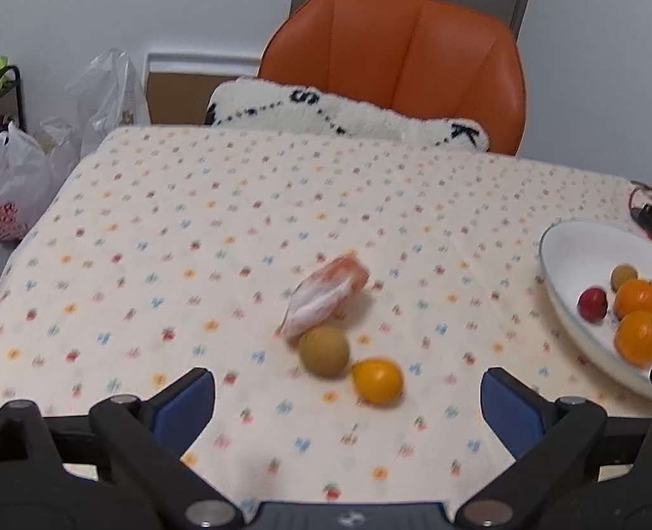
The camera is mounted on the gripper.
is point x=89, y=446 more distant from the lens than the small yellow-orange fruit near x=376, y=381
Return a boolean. false
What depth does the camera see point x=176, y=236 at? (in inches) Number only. 13.1
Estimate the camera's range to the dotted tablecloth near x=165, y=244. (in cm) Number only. 32.4
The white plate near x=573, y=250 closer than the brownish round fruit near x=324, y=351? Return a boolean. false
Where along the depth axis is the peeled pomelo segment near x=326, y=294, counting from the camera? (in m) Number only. 0.261
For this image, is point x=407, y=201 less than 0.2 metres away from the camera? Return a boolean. false
